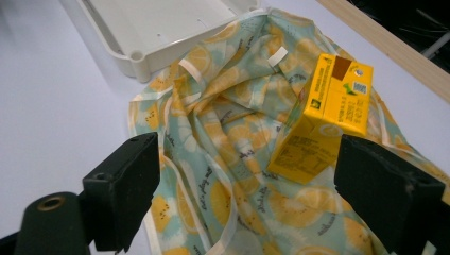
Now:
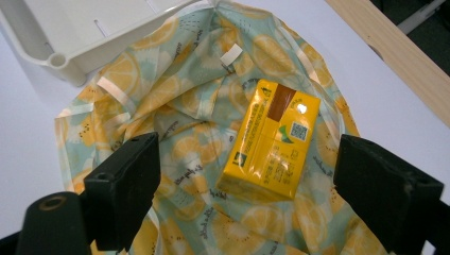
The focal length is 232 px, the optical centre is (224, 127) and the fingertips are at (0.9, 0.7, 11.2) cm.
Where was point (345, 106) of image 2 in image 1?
[380, 100]
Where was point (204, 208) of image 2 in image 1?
[258, 187]
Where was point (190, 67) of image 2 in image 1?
[247, 61]
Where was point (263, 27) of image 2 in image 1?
[305, 33]
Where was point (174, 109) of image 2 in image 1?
[228, 100]
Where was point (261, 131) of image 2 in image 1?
[330, 86]
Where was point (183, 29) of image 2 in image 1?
[243, 29]
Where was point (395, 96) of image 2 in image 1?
[422, 98]
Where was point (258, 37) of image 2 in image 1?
[302, 39]
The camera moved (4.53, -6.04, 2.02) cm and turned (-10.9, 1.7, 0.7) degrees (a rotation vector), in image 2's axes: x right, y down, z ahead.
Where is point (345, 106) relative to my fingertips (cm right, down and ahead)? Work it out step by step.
In image 1: (380, 100)
Lens distortion: small
With the camera's turn undone = (380, 100) rotated by (10.9, -1.7, -0.7) degrees = (376, 53)
Shift in y = 53 - 106 = -53 px
Pixels from centre = 53 - 127 = -74 px
Depth = (focal length · move down - pixels from centre · move ahead) / shift = (232 · (-6.04) - (-74) · 2.02) / (-53) = (-1401.28 - (-149.48)) / (-53) = -1251.8 / (-53) = 23.6 cm
Right of the camera = (x - centre x) · depth / focal length = (345 - 224) · 23.6 / 232 = 12.3 cm
Down from the camera = (y - centre y) · depth / focal length = (106 - 127) · 23.6 / 232 = -2.1 cm
Offset = (right, down, depth) - fingertips = (12.3, -2.1, 23.6) - (0.9, 0.7, 11.2) = (11.4, -2.8, 12.4) cm
Between the fingers? no
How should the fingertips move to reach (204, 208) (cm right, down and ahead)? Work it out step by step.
In image 1: (258, 187)
Lens distortion: small
With the camera's turn undone = (258, 187) rotated by (10.9, -1.7, -0.7) degrees = (251, 141)
Shift in y = 141 - 208 = -67 px
Pixels from centre = 141 - 127 = 14 px
Depth = (focal length · move down - pixels from centre · move ahead) / shift = (232 · (-6.04) - 14 · 2.02) / (-67) = (-1401.28 - 28.28) / (-67) = -1429.56 / (-67) = 21.3 cm
Right of the camera = (x - centre x) · depth / focal length = (204 - 224) · 21.3 / 232 = -1.8 cm
Down from the camera = (y - centre y) · depth / focal length = (208 - 127) · 21.3 / 232 = 7.4 cm
Offset = (right, down, depth) - fingertips = (-1.8, 7.4, 21.3) - (0.9, 0.7, 11.2) = (-2.7, 6.7, 10.1) cm
Between the fingers? no
